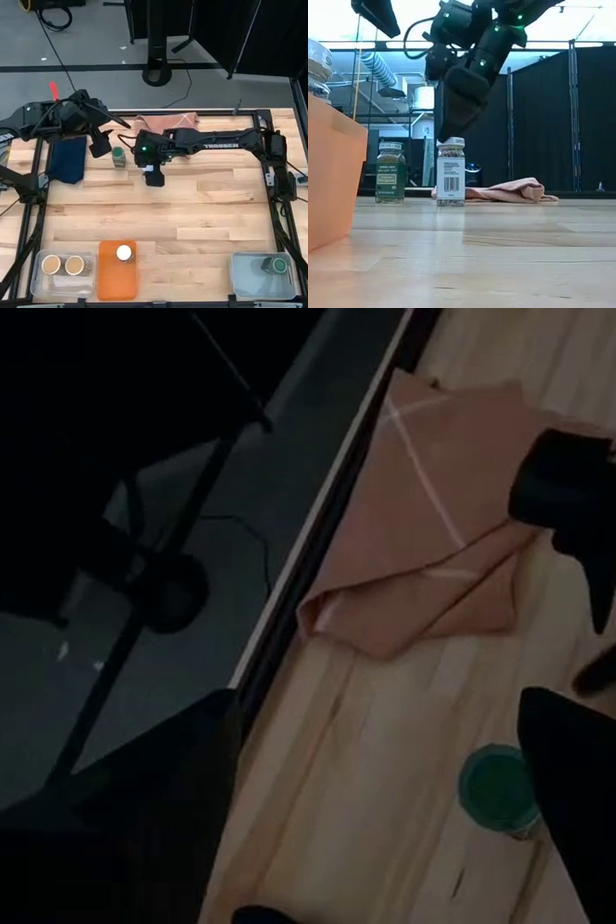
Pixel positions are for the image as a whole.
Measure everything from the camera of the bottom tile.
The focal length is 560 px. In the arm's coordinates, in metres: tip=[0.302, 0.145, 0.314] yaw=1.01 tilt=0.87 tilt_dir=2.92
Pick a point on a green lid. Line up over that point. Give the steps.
Green lid: pixel (500, 792)
Going straight down, the gripper lands at: (506, 825)
Error right in the image ≈ -0.001 m
Error up in the image ≈ 0.016 m
Image right, in the arm's axes = (cos(yaw), sin(yaw)) = (cos(1.01), sin(1.01)) = (0.532, 0.847)
Image up, in the arm's axes = (-sin(yaw), cos(yaw)) = (-0.847, 0.532)
Move = error right * image right + error up * image up = -0.001 * (0.532, 0.847) + 0.016 * (-0.847, 0.532) = (-0.014, 0.008) m
New position = tip + move = (0.302, 0.145) + (-0.014, 0.008) = (0.288, 0.153) m
Distance to move = sqrt((-0.014)^2 + 0.008^2) = 0.016 m
Lined up already (within 0.02 m)? 0.016 < 0.02, so yes
